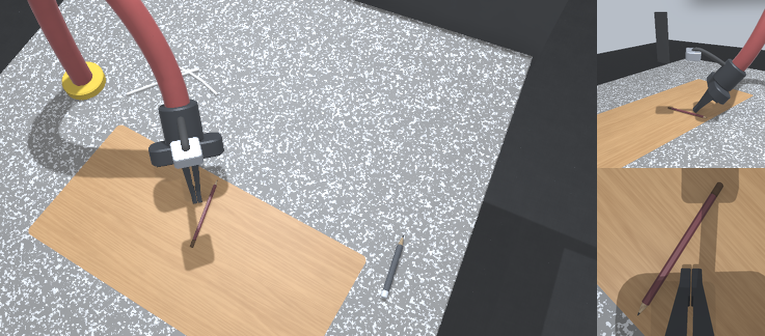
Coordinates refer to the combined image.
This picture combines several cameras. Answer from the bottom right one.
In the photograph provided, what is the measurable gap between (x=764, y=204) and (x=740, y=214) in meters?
0.028

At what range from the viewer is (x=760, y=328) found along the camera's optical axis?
17.6 cm

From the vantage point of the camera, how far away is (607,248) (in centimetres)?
17.7

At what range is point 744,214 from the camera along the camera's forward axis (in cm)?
18.5

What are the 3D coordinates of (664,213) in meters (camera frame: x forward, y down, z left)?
(0.182, -0.036, 0.015)

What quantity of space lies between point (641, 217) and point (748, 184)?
0.367ft

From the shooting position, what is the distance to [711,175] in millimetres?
187

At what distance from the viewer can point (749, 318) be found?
177 mm

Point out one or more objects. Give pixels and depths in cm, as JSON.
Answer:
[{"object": "pencil", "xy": [680, 247], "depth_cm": 17.3}]

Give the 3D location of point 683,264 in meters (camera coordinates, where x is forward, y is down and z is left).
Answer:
(0.178, 0.011, -0.002)

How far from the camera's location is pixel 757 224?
0.185 metres

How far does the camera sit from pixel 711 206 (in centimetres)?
18.4

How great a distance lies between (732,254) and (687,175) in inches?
3.49

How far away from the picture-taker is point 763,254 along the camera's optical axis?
18.3 cm

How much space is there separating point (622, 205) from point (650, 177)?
38mm
